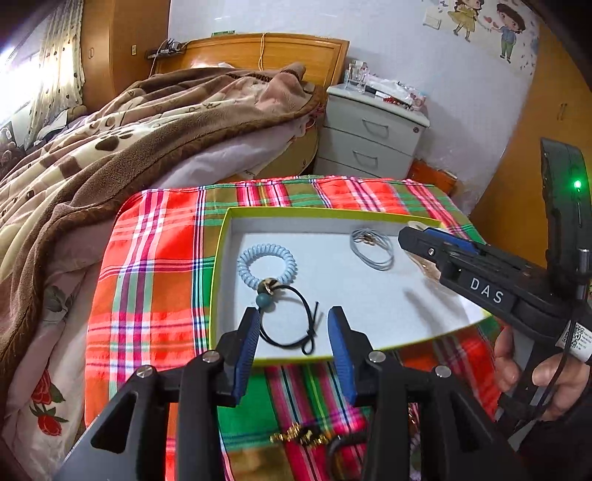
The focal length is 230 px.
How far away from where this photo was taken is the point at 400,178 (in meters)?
0.813

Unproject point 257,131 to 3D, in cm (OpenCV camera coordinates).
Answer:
(-8.7, -30.2, 49.7)

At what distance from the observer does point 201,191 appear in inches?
11.01

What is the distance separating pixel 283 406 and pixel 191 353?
0.083 meters

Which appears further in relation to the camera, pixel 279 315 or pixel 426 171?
pixel 426 171

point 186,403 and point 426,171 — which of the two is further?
point 426,171

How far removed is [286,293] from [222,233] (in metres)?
0.080

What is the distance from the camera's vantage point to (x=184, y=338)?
0.163 metres

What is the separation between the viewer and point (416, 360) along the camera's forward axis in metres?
0.172

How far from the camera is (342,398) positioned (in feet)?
0.488

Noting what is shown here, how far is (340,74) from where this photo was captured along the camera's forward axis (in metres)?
0.865

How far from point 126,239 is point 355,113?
819 millimetres

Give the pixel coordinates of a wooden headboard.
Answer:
(255,51)

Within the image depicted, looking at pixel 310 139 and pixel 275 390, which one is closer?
pixel 275 390

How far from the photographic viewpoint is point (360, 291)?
0.213 m

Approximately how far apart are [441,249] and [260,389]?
16.2 cm

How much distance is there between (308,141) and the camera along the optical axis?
795 mm

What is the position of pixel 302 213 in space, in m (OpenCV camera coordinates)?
(0.010, -0.043, 0.239)
